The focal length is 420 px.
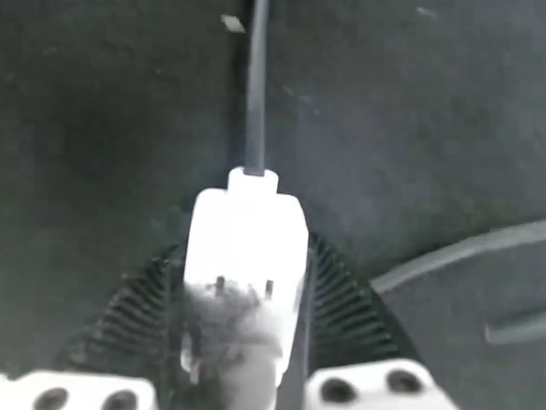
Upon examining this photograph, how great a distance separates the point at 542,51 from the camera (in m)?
0.094

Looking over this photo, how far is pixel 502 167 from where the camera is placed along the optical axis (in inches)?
4.38

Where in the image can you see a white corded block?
(246, 217)

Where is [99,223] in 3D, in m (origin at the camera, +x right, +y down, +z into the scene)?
(-0.055, 0.006, 0.131)

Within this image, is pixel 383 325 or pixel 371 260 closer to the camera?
pixel 383 325

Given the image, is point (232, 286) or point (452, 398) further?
point (452, 398)

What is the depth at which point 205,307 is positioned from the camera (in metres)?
0.109

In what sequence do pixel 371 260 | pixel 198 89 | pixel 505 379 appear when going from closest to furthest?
pixel 198 89 < pixel 371 260 < pixel 505 379

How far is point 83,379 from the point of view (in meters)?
0.076

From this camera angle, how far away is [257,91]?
0.102 metres

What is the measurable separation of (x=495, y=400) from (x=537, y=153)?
0.352ft

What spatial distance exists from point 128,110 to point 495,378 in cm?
15.8

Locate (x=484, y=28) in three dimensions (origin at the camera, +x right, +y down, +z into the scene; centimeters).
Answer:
(4.7, -3.9, 9.2)

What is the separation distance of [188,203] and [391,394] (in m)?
0.076

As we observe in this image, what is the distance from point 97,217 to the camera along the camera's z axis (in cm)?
12.9

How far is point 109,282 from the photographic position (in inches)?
5.70

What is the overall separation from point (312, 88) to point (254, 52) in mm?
17

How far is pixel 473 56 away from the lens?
9.6 cm
